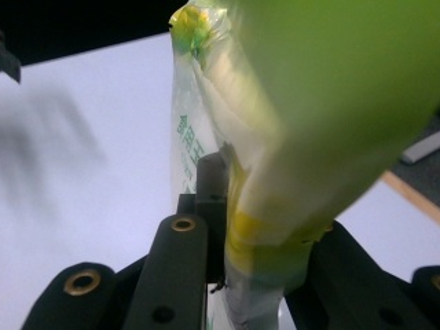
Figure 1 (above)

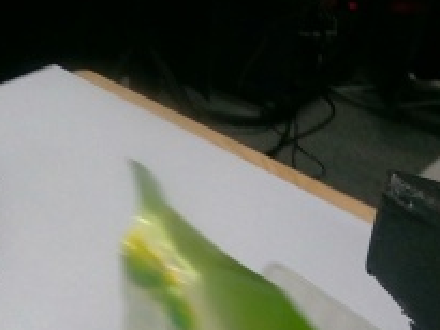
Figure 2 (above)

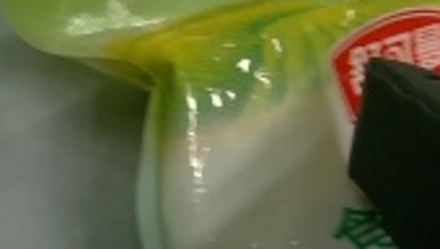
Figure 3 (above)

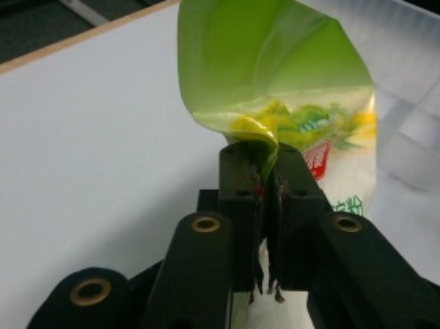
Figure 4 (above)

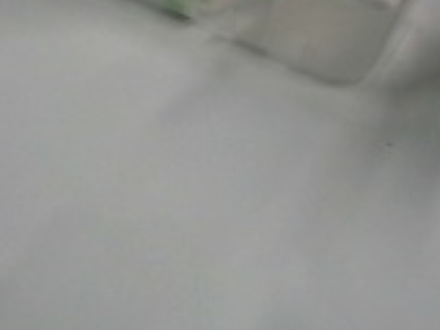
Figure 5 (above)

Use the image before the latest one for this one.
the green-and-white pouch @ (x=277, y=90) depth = 124 mm
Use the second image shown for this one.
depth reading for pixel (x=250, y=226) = 450 mm
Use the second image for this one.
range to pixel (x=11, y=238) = 414 mm
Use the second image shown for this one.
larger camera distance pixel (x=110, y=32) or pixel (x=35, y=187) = pixel (x=110, y=32)
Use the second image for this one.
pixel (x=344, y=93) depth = 2107 mm
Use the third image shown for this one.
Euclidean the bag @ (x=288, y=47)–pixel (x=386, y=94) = 19 mm
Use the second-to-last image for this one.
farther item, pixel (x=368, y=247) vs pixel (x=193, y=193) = pixel (x=193, y=193)
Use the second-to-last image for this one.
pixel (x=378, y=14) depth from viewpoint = 358 mm
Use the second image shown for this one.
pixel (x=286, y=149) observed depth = 1724 mm
